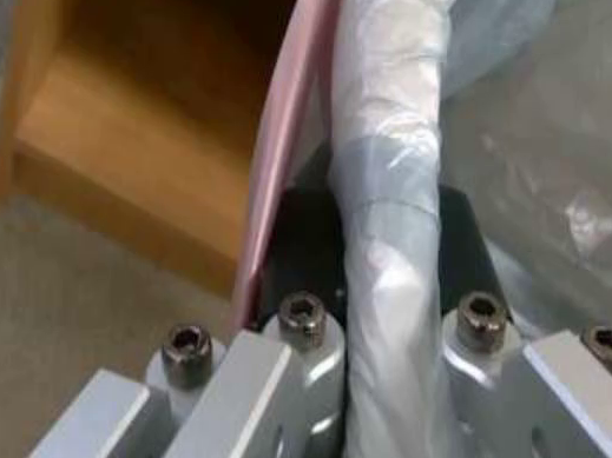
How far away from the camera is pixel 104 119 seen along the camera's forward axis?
456mm

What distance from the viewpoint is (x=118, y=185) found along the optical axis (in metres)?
0.442

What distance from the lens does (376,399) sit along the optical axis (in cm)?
9.4

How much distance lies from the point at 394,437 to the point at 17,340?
40.2cm

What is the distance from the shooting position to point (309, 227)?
0.118 metres

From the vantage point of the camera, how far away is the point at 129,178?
44.8 cm

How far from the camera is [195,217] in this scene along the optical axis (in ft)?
1.526

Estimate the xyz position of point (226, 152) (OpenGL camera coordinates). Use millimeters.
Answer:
(-69, 51, -506)

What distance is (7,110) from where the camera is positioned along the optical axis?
393 millimetres

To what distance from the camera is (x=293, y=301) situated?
0.099 m

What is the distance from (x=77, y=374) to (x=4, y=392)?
0.050 metres

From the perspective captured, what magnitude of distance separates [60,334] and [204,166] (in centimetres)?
14.9

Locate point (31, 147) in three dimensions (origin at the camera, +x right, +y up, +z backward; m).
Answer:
(-0.201, 0.045, -0.419)

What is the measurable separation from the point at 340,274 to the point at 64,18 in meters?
0.401

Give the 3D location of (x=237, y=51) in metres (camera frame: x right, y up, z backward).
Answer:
(-0.067, 0.132, -0.559)

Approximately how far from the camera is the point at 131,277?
0.486m

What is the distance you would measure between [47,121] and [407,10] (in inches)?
15.42

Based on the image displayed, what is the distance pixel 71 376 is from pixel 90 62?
7.40 inches
